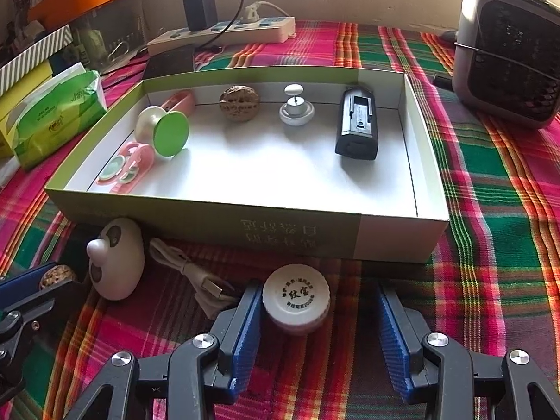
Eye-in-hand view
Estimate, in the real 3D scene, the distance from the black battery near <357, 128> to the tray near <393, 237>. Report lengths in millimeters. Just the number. 82
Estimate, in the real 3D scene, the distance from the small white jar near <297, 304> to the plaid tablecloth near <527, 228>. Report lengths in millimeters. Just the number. 151
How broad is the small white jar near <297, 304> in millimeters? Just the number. 26
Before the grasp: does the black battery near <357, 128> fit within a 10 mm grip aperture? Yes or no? No.
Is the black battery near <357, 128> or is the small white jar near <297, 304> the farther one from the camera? black battery
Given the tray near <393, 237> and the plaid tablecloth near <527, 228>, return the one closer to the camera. tray
